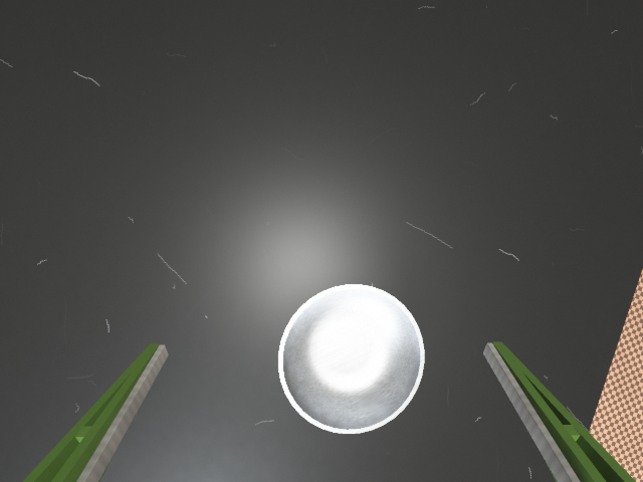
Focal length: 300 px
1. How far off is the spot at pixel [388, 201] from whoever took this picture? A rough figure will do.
0.24 meters
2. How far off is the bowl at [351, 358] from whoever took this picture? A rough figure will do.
0.23 meters
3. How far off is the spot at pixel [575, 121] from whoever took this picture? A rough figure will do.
0.26 meters
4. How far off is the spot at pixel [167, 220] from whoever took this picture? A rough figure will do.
0.22 meters
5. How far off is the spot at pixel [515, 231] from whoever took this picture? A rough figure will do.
0.25 meters
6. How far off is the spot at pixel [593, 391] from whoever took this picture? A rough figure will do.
0.26 meters
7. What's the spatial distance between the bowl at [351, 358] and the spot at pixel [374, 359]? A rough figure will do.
0.02 meters
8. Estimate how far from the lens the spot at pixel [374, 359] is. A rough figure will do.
0.23 meters
